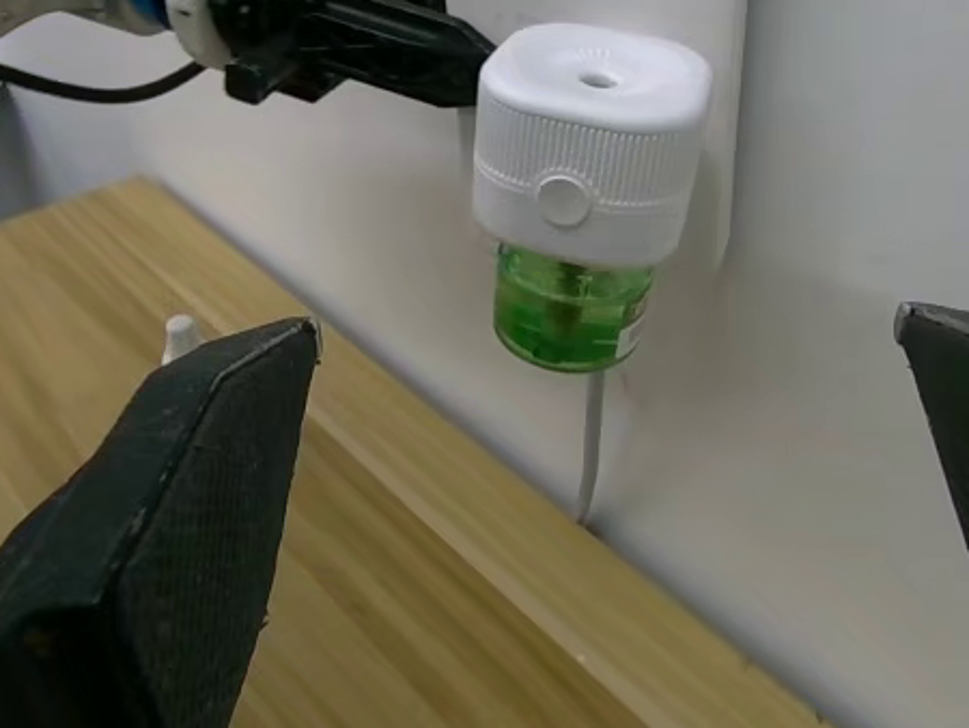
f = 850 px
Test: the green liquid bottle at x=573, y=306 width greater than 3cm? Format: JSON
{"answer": true}
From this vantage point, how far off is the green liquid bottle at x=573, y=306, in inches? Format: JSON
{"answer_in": 8.9}
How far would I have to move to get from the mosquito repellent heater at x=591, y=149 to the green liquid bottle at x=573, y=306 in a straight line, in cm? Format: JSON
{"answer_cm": 4.9}
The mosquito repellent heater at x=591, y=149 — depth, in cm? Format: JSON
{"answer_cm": 19.5}
